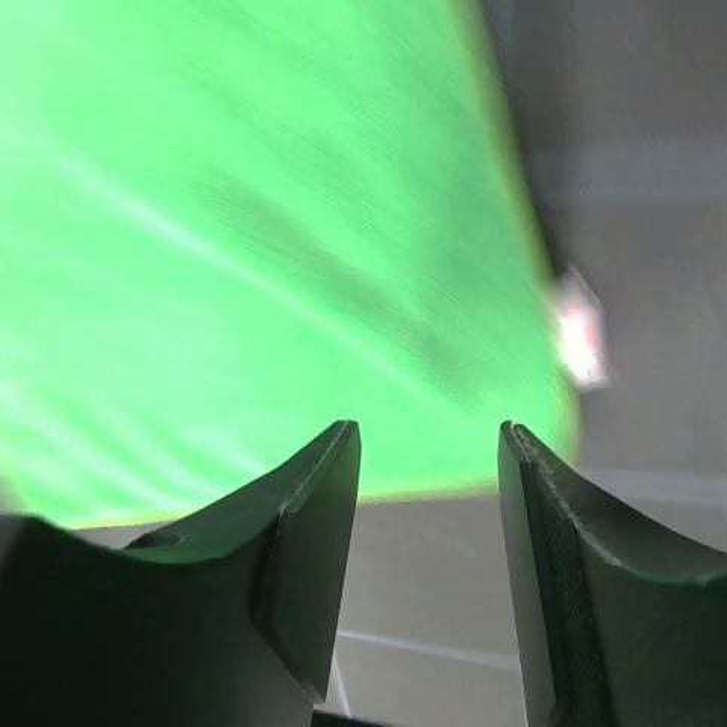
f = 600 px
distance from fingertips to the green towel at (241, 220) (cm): 11.3
